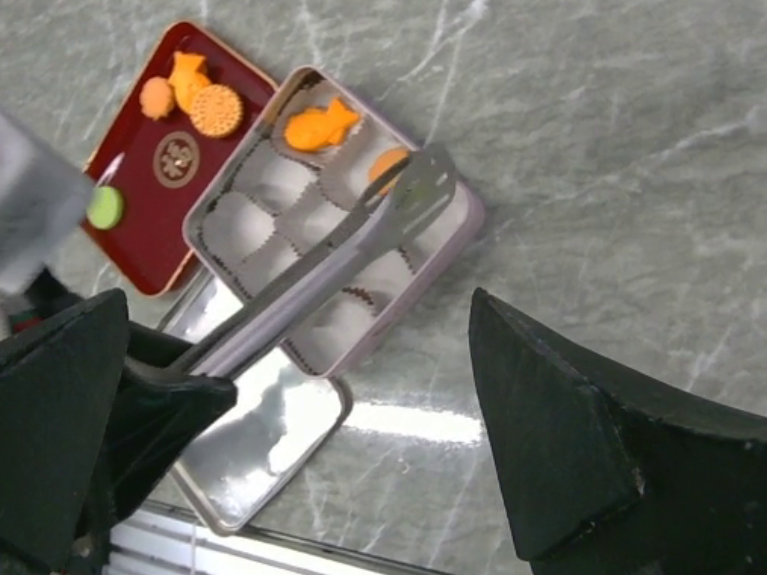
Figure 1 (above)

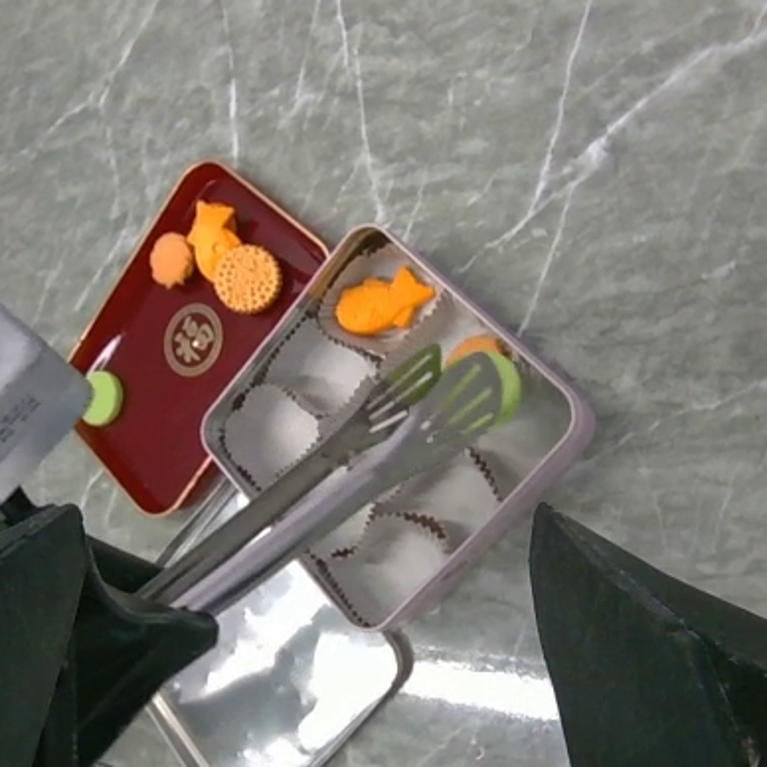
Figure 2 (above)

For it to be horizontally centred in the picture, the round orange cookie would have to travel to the right.
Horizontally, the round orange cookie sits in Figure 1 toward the left.
